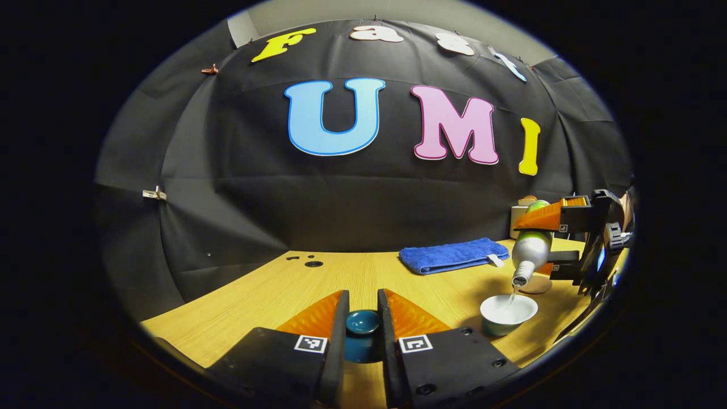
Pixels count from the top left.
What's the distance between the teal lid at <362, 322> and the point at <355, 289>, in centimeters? roughly 24.8 cm
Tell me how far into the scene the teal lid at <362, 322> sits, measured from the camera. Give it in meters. roughly 0.102 m
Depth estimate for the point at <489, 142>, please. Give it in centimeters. roughly 51.4 cm
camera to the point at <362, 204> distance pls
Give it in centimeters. roughly 56.8 cm
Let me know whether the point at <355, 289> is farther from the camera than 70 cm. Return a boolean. false
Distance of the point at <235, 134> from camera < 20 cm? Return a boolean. false
